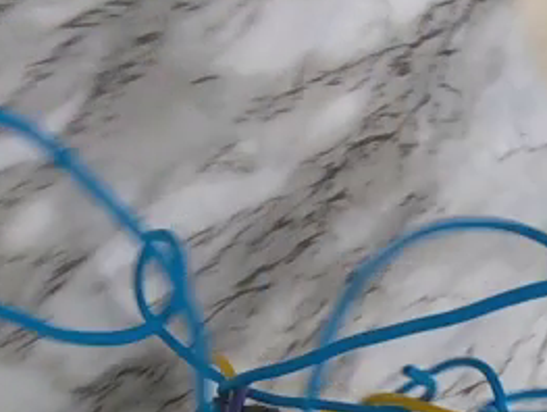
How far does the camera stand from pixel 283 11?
16.0 centimetres

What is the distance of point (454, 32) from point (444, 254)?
4.9 cm

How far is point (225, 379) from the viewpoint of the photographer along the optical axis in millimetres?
167

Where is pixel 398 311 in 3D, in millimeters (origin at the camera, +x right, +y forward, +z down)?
(28, 185, 24)

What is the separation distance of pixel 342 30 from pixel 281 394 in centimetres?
7.6

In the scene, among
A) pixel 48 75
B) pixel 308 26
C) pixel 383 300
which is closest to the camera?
pixel 48 75

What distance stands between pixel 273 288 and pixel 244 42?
0.049 metres

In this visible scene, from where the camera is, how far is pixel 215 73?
0.155 m

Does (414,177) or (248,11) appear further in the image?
(414,177)

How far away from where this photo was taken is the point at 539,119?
0.194 m

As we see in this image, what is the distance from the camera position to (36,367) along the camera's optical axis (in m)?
0.148

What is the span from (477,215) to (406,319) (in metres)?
0.029

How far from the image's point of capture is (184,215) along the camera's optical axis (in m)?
0.157

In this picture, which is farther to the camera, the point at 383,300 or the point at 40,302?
the point at 383,300

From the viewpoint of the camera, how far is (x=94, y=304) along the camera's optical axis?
0.496ft

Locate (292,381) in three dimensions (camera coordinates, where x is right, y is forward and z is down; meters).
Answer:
(0.004, 0.175, 0.038)

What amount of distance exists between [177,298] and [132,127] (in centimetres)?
3.4

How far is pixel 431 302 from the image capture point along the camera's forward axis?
189 mm

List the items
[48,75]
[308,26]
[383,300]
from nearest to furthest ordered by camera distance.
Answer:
[48,75], [308,26], [383,300]

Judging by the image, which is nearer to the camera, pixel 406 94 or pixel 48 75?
pixel 48 75

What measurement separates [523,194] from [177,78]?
0.091 m

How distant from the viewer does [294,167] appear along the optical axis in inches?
6.54

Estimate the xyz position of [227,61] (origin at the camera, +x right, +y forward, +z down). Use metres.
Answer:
(-0.008, 0.156, -0.026)
